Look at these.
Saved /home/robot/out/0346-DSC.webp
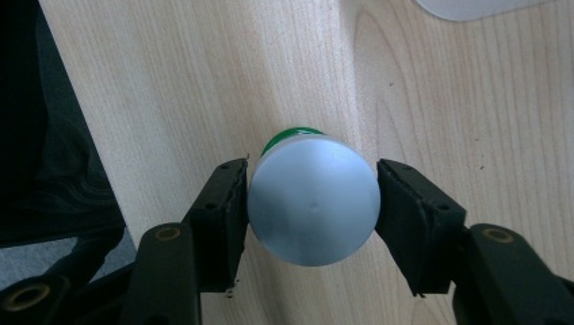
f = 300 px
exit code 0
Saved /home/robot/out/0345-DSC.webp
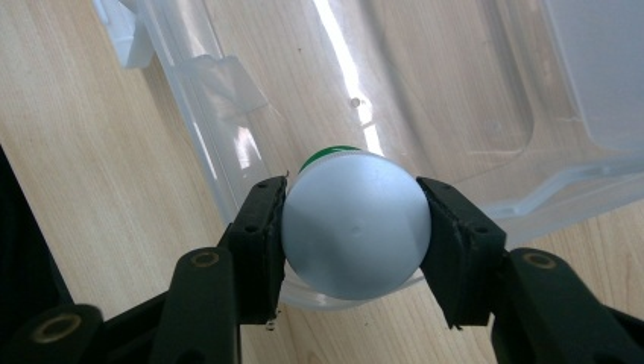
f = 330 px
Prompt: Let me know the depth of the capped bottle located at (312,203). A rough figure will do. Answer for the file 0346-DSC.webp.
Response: 8 centimetres

